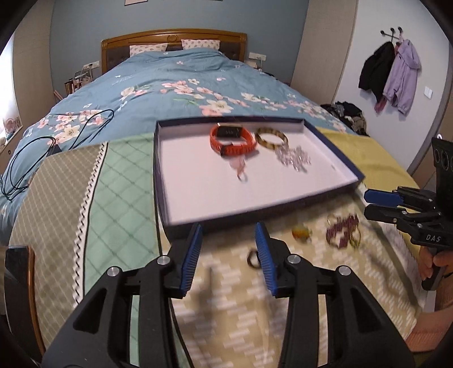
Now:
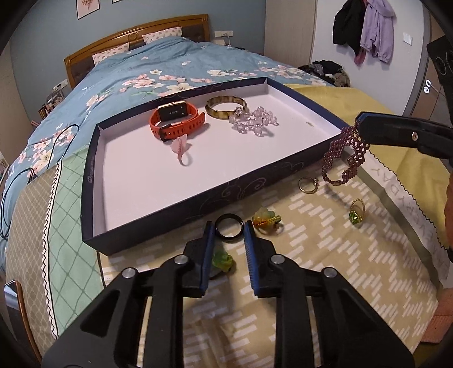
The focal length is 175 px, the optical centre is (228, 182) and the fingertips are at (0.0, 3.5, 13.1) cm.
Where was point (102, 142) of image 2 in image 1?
[159, 140]
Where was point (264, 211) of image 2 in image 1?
[301, 226]
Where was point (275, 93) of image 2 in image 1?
[308, 134]
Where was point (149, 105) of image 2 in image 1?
[207, 119]
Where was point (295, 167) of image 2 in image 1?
[322, 199]
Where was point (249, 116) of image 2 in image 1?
[290, 152]
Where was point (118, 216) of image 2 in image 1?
[182, 210]
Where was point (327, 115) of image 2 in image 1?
[347, 163]
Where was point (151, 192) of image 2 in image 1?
[215, 197]
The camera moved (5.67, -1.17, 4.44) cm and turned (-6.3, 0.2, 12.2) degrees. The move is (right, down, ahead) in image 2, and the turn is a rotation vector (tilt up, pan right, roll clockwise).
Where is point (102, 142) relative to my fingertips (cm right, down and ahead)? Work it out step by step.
In image 1: (159, 140)
Lens distortion: too large to triangulate
Estimated depth ≈ 19.4 cm
Right of the camera ≈ -17.7 cm
Down from the camera ≈ -5.6 cm
From the fingertips = (right, down, depth) − fingertips = (-17.7, -5.6, 19.4) − (0.0, 3.5, 13.1) = (-17.7, -9.1, 6.3) cm
Between the fingers? no
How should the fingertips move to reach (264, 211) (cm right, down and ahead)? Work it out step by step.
In image 1: (301, 226)
Lens distortion: too large to triangulate
Estimated depth ≈ 12.9 cm
Right of the camera ≈ 2.8 cm
Down from the camera ≈ 2.2 cm
From the fingertips = (right, down, depth) − fingertips = (2.8, 2.2, 12.9) − (0.0, 3.5, 13.1) = (2.8, -1.3, -0.2) cm
Between the fingers? maybe
